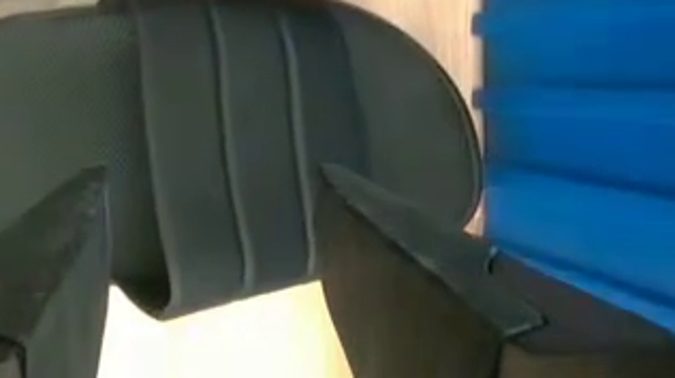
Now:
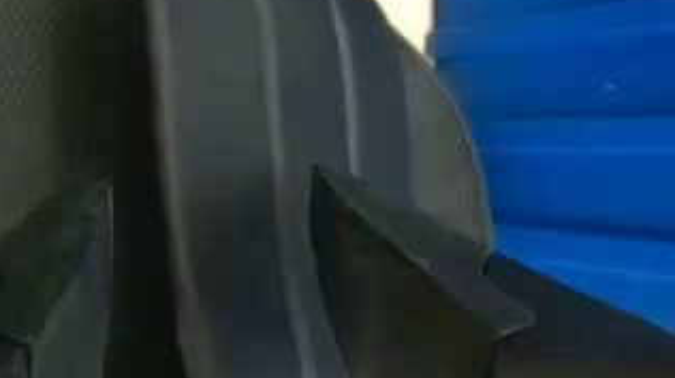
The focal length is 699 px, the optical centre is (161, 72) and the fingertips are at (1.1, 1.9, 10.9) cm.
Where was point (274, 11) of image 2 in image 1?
[229, 53]
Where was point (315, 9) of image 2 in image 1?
[277, 39]
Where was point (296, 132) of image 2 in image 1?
[244, 132]
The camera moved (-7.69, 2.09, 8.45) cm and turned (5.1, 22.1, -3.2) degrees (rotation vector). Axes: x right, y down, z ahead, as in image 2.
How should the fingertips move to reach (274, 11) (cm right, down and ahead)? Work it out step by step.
In image 1: (229, 53)
Lens distortion: small
With the camera's turn undone = (229, 53) rotated by (-5.1, -22.1, 3.2) degrees = (-48, 113)
Parallax in x = -48 − 274 = -322 px
Pixels from centre = -48 − 161 = -209 px
Depth = (focal length × move right − pixels from centre × move ahead) / parallax = (699 × (-7.69) − (-209) × 8.45) / (-322) = (-5375.31 − (-1766.05)) / (-322) = -3609.26 / (-322) = 11.2 cm
Right of the camera = (x − centre x) × depth / focal length = (274 − 161) × 11.2 / 699 = 1.8 cm
Down from the camera = (y − centre y) × depth / focal length = (11 − 72) × 11.2 / 699 = -1.0 cm
Offset = (right, down, depth) − fingertips = (1.8, -1.0, 11.2) − (1.1, 1.9, 10.9) = (0.7, -2.9, 0.3) cm
Is that point where the fingertips would close? no
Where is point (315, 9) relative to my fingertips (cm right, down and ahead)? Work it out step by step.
In image 1: (277, 39)
Lens distortion: small
With the camera's turn undone = (277, 39) rotated by (-5.1, -22.1, 3.2) degrees = (4, 101)
Parallax in x = 4 − 315 = -311 px
Pixels from centre = 4 − 161 = -157 px
Depth = (focal length × move right − pixels from centre × move ahead) / parallax = (699 × (-7.69) − (-157) × 8.45) / (-311) = (-5375.31 − (-1326.65)) / (-311) = -4048.66 / (-311) = 13.0 cm
Right of the camera = (x − centre x) × depth / focal length = (315 − 161) × 13.0 / 699 = 2.9 cm
Down from the camera = (y − centre y) × depth / focal length = (9 − 72) × 13.0 / 699 = -1.2 cm
Offset = (right, down, depth) − fingertips = (2.9, -1.2, 13.0) − (1.1, 1.9, 10.9) = (1.8, -3.1, 2.1) cm
Is that point where the fingertips would close? no
